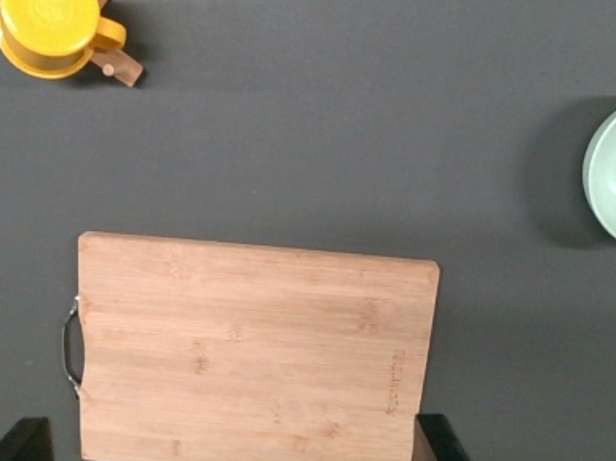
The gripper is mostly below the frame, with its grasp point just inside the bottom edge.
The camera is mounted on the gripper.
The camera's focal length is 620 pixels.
(1) Measure the gap from the fingertips to the wooden cutting board at (257, 362). I need it in centimetres.
Solution: Approximately 43.0 cm.
